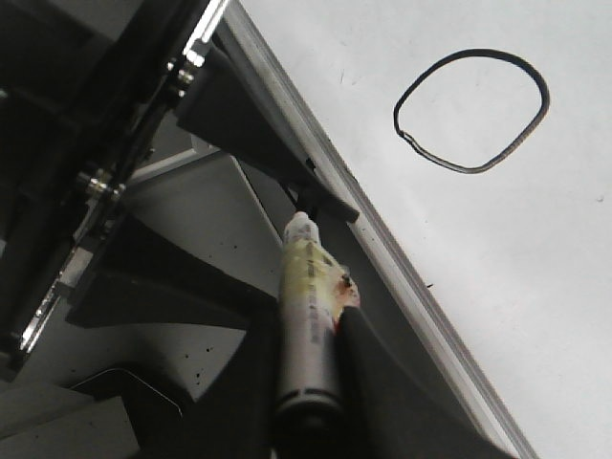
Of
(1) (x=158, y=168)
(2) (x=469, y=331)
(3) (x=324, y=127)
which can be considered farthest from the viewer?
(1) (x=158, y=168)

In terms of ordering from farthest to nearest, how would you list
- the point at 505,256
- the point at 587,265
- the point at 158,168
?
the point at 158,168 → the point at 505,256 → the point at 587,265

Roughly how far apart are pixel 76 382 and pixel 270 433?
3.873 feet

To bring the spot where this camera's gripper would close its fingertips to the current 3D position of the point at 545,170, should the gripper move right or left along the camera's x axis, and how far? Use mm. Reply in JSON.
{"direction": "right", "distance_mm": 110}

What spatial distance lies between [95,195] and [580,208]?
0.656ft

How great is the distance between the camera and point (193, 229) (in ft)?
4.100

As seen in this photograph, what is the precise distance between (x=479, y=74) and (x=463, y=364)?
0.157 m

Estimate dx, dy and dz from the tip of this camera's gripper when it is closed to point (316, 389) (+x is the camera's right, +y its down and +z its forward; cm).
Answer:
(0.0, 0.0, -3.1)

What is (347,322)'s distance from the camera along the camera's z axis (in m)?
0.104

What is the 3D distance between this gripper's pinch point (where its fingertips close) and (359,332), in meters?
0.022

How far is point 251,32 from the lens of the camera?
351 millimetres

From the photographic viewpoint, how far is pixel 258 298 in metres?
0.167

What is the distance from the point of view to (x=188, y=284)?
15.1 cm

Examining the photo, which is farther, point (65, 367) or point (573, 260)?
point (65, 367)

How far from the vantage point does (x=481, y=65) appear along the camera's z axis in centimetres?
23.5

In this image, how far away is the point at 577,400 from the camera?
22.5cm

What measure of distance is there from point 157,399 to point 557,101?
100.6 centimetres

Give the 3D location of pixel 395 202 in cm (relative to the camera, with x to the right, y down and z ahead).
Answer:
(5.2, -1.0, 28.2)

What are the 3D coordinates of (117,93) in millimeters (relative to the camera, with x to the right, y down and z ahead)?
(-53, -35, 130)

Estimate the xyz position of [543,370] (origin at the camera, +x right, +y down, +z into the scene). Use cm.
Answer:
(11.6, 7.5, 23.4)

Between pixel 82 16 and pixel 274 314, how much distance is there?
0.308 feet

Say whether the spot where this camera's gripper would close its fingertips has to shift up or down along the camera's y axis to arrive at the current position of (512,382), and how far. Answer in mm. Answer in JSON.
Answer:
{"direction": "down", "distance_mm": 54}

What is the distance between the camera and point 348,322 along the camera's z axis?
4.08 inches

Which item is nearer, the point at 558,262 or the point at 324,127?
the point at 558,262

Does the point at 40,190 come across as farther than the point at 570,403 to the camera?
No

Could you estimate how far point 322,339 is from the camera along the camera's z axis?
0.104 m

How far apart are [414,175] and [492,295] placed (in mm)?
78
